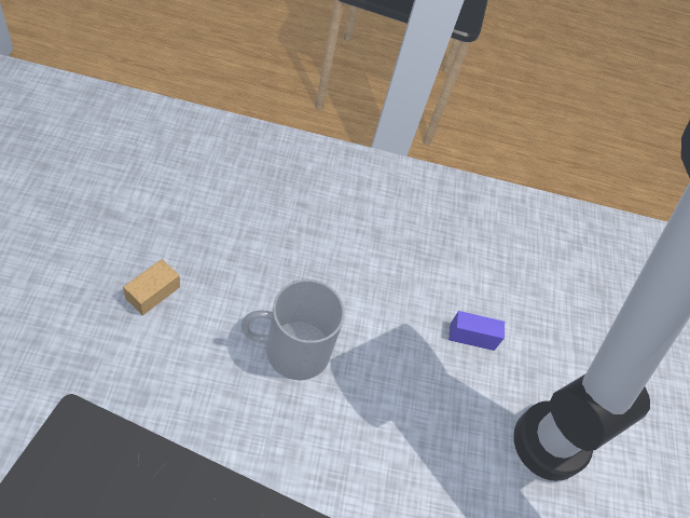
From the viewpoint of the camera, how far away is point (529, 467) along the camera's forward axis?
2.935ft

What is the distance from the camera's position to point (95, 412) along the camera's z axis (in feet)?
2.79

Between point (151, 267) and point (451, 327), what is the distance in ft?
1.41

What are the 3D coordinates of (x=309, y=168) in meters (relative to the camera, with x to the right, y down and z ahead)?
(-0.057, -0.147, 1.117)

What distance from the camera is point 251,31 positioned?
245.0 cm

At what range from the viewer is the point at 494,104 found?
97.00 inches

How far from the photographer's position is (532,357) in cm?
99.6

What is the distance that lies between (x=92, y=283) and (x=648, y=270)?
70.1 centimetres

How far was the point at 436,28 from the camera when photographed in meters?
1.71

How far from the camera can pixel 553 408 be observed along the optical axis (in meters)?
0.81

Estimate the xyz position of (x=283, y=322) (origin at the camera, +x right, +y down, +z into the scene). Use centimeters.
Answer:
(-8.5, 8.7, 94.3)

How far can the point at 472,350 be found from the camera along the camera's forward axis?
38.82 inches

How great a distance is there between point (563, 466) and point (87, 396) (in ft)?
2.00

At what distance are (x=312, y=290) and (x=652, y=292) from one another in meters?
0.42

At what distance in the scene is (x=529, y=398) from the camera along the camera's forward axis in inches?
37.76

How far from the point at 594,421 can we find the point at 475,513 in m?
0.21

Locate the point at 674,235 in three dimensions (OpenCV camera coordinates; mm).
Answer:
(288, -20, 592)
